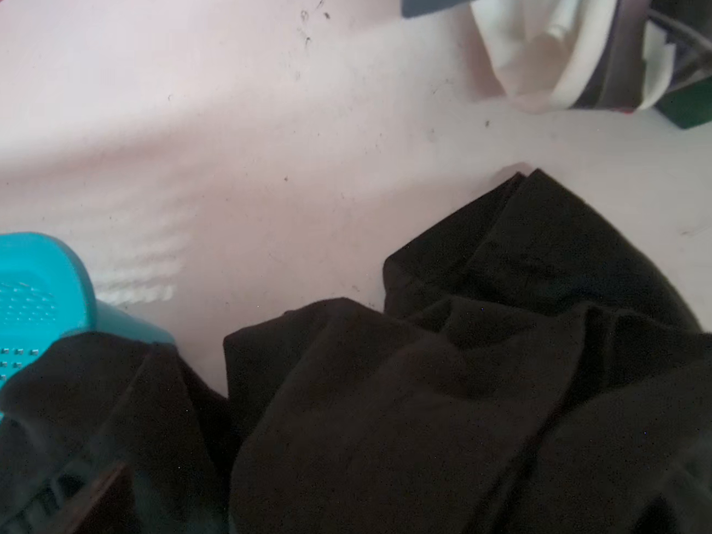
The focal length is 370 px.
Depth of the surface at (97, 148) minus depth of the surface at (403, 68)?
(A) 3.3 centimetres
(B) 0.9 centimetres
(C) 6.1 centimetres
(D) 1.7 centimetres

A

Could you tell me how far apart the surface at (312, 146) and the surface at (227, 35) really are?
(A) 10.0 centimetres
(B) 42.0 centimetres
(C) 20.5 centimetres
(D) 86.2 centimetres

A

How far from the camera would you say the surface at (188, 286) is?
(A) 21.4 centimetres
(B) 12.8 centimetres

A

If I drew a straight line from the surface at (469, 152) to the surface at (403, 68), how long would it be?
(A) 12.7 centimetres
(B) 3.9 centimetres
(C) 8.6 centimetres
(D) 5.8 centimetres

D

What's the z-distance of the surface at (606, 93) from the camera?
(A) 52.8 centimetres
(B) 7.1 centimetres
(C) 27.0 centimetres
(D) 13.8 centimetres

D

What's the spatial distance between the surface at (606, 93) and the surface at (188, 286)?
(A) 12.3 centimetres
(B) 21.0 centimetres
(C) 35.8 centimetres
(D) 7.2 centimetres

B

